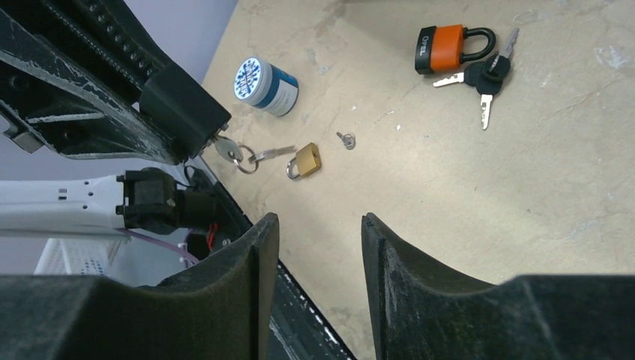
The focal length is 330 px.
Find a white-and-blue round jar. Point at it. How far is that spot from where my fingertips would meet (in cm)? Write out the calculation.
Where the fingertips would meet: pixel (320, 218), depth ≈ 15.0 cm
White-and-blue round jar: pixel (265, 86), depth ≈ 43.5 cm
Forward = object depth - fingertip depth = 43.5 - 15.0 = 28.5 cm
Right of the fingertips ≈ -7.6 cm
Down from the fingertips ≈ -14.7 cm
Distance = √(forward² + right² + down²) = √(28.5² + (-7.6)² + (-14.7)²) = 33.0 cm
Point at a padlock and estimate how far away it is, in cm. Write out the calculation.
Location: (439, 56)
Edges: (416, 51), (494, 46)
Span in the image = √((494 - 416)² + (51 - 46)²) = 78 px
True span ≈ 7.1 cm
Distance from the camera = focal length · true span / span in the image = 330 · 7.1 / 78 = 30.0 cm
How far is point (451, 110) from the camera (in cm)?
32.4
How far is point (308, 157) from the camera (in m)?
0.425
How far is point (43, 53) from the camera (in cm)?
12.6
